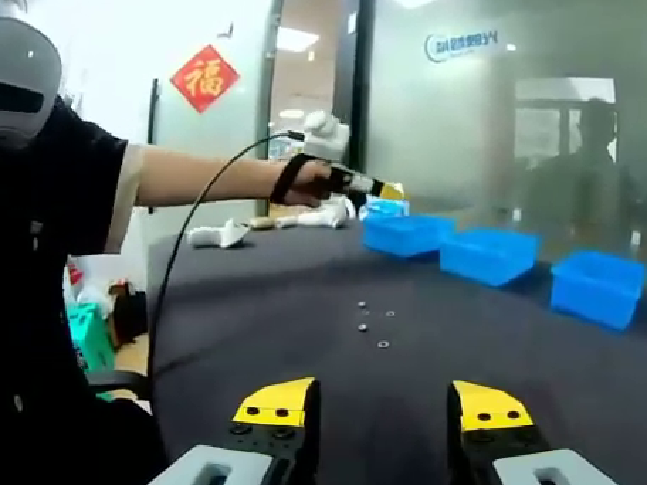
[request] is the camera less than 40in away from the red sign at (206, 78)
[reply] No.
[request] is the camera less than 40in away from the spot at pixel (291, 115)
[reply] No.
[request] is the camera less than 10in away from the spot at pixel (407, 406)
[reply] Yes.
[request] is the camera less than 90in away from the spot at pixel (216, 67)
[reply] Yes.
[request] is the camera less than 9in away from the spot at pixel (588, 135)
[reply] No.
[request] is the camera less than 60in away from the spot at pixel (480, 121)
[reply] Yes.
